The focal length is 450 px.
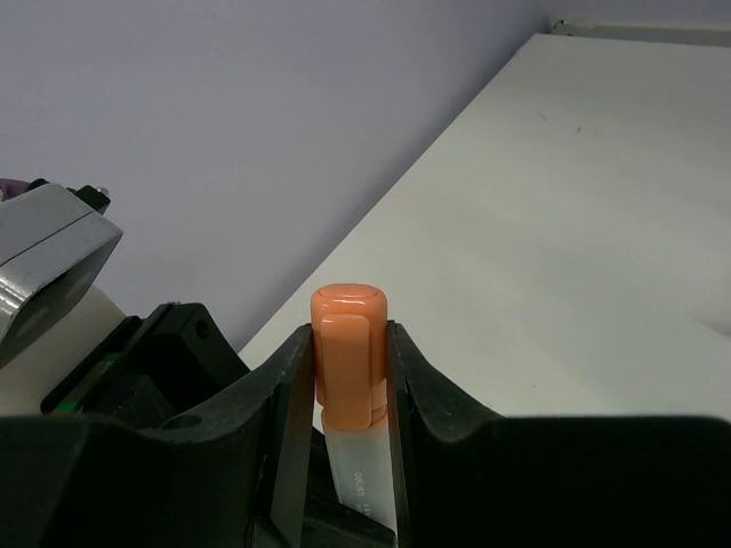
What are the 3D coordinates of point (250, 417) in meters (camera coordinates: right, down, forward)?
(-0.020, 0.023, 0.075)

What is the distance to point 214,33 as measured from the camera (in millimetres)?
460

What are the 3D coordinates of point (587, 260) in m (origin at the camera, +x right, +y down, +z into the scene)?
(0.199, -0.015, 0.406)

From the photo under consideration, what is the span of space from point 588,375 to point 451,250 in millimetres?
200

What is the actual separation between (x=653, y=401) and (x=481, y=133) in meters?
0.382

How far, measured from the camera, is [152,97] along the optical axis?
459 mm

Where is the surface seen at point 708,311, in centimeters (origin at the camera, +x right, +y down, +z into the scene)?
(25.4, 2.5, 33.2)

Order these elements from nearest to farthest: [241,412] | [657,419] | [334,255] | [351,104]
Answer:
[657,419] < [241,412] < [351,104] < [334,255]

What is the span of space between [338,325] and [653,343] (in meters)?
0.312

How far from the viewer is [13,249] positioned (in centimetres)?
10.7

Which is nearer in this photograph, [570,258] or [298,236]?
[570,258]

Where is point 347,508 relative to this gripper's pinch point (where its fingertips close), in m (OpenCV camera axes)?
(-0.002, 0.069, 0.022)

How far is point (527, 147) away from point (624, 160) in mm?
111

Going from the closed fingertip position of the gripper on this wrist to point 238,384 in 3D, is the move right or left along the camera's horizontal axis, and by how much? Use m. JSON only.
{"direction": "left", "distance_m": 0.022}

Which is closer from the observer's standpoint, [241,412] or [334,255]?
[241,412]

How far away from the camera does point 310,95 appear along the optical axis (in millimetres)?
537

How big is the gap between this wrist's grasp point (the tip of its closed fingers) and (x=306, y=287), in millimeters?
466

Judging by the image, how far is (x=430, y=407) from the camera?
0.081 metres

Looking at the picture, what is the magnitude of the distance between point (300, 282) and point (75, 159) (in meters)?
0.307

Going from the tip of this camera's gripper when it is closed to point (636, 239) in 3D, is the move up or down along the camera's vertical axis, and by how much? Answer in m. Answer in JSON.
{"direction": "up", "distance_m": 0.053}

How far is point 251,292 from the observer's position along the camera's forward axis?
2.026 ft

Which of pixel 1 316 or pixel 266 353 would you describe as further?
pixel 266 353

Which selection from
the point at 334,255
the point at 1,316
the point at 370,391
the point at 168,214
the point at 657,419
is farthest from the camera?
the point at 334,255

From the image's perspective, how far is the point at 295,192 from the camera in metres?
0.583

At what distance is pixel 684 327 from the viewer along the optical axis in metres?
0.335

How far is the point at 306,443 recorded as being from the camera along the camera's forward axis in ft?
0.374

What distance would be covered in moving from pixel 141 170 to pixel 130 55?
113 millimetres
